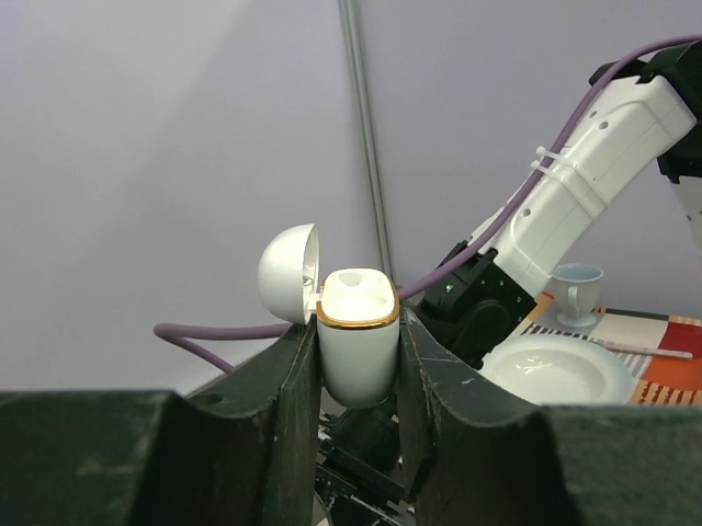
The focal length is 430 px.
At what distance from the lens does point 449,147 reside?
0.94m

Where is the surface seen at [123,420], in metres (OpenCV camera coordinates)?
(-0.019, 0.012, 0.034)

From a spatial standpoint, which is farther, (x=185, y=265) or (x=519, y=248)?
(x=185, y=265)

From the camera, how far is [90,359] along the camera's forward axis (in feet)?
2.20

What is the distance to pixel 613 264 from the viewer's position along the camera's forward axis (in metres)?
0.78

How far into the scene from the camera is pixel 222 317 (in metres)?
0.84

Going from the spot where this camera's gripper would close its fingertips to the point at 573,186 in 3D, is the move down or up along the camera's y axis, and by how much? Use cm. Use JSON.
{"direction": "up", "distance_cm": 7.8}

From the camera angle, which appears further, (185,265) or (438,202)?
(438,202)

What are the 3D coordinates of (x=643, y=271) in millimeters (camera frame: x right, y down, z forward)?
(507, 13, 750)

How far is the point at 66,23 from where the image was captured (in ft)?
1.97

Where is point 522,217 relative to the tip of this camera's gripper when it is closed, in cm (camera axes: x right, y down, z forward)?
(13.0, -5.6, 18.9)

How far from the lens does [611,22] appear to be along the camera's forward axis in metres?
0.68

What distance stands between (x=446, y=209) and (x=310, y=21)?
20.05 inches

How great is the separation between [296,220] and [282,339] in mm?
851

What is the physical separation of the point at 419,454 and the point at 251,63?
0.88m

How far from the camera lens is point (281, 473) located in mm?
66

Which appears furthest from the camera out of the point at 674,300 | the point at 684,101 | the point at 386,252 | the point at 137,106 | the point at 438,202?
the point at 386,252

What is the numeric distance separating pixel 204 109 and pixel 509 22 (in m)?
0.57

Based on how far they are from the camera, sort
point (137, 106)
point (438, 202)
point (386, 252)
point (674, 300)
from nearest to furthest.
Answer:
point (137, 106), point (674, 300), point (438, 202), point (386, 252)

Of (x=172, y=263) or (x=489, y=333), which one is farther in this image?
(x=172, y=263)

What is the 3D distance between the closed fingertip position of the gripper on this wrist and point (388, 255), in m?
1.02

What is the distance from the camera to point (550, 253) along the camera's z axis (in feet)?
1.11

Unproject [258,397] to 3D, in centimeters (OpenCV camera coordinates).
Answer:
(-1.7, 2.4, 7.6)

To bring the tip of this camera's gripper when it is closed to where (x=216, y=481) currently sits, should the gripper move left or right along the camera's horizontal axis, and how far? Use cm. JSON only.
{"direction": "left", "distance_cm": 1.7}

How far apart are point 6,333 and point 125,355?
167 mm

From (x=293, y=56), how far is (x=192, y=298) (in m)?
0.54

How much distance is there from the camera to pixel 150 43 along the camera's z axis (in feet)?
2.25
